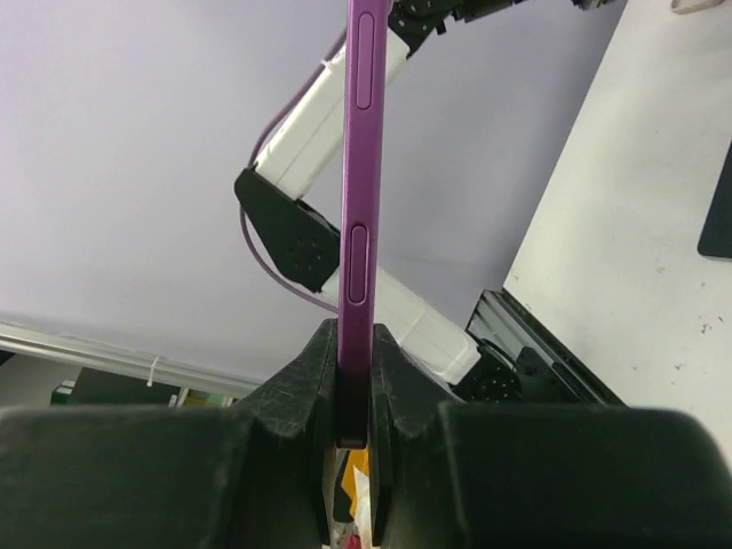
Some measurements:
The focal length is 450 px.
the phone at pixel 359,172 range from camera (mm): 96
the point at 535,264 minus the point at 571,304 depth (mm): 104
the point at 569,193 camera distance (mm): 651
camera-to-point at 498,229 distance (mm): 789
the point at 46,62 distance from viewpoint (mm): 623
estimated depth of the point at 103,40 (mm): 621
estimated depth of the point at 262,33 (mm): 638
